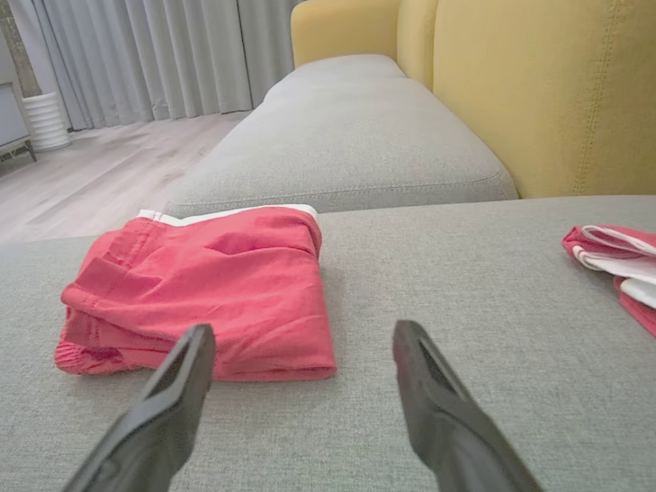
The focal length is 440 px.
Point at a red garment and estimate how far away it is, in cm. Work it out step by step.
Position in the image: (219, 268)
Opposite edges: (64, 302), (322, 291)
Span in the image = sqrt((322 - 64)^2 + (302 - 291)^2) = 258 px
Actual span: about 14.0 cm
Depth = focal length * actual span / span in the image = 440 * 14.0 / 258 = 23.9 cm
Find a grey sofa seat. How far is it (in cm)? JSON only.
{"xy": [351, 142], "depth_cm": 76.0}
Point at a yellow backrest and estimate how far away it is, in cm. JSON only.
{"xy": [646, 61], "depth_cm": 46.7}
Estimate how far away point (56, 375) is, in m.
0.272
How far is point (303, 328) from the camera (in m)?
0.233
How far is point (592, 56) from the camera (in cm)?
49.7
